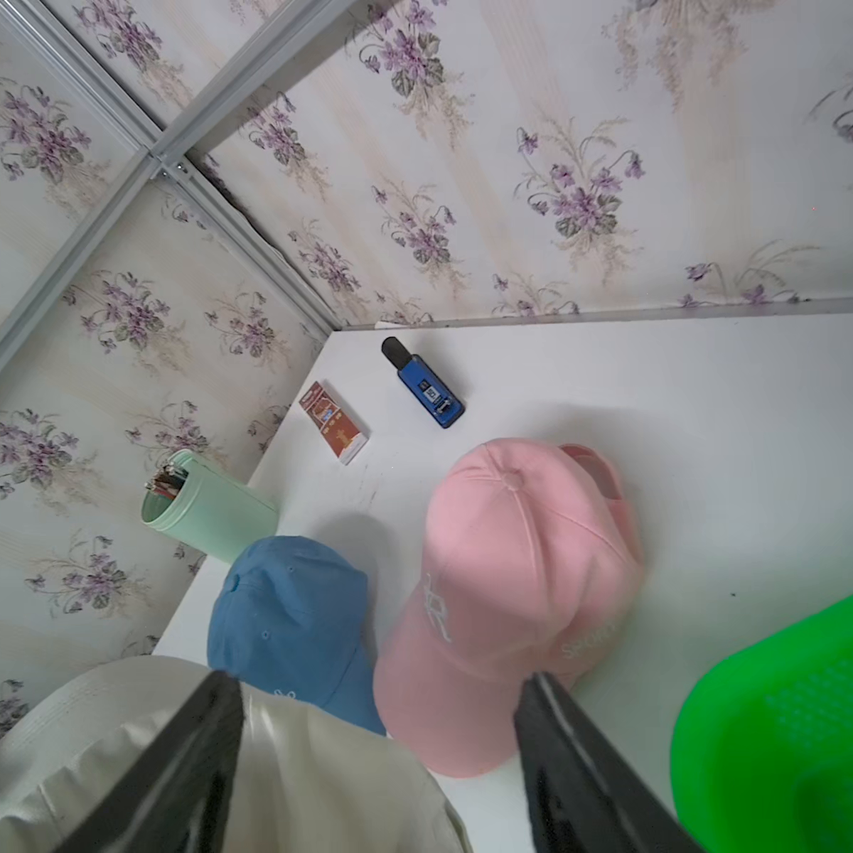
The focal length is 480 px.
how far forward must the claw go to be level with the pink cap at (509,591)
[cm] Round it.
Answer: 20 cm.
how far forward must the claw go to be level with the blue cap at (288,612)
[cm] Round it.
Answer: 28 cm.
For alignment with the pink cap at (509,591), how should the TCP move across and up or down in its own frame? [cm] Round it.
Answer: 10 cm to the right, 17 cm down.
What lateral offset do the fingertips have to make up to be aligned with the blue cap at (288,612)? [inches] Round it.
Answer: 3 in to the left.
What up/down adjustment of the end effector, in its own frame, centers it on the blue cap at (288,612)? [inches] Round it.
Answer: 11 in down.
